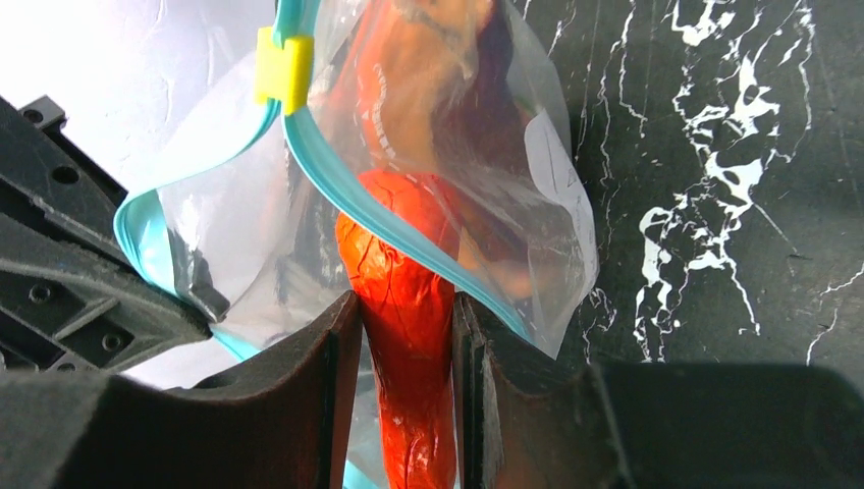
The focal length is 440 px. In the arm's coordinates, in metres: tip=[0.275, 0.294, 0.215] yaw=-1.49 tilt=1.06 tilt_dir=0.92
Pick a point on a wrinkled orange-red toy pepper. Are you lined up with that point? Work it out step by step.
Wrinkled orange-red toy pepper: at (406, 295)
Going straight down, the gripper lands at: (670, 226)
Error right in the image ≈ 0.018 m (as if seen from straight overhead; perspective puts the point's pixel left of the landing spot)
Error up in the image ≈ 0.011 m (as if seen from straight overhead; perspective puts the point's pixel below the landing spot)
Image right, in the arm's axes = (cos(yaw), sin(yaw)) = (cos(-1.49), sin(-1.49)) = (0.081, -0.997)
Image up, in the arm's axes = (-sin(yaw), cos(yaw)) = (0.997, 0.081)
Move = error right · image right + error up · image up = 0.018 · (0.081, -0.997) + 0.011 · (0.997, 0.081) = (0.012, -0.017) m
Target = tip + move = (0.275, 0.294) + (0.012, -0.017) = (0.287, 0.277) m
Distance to move = √(0.012² + (-0.017)²) = 0.021 m
Lined up (within 0.02 m)? 0.021 ≥ 0.02, so no
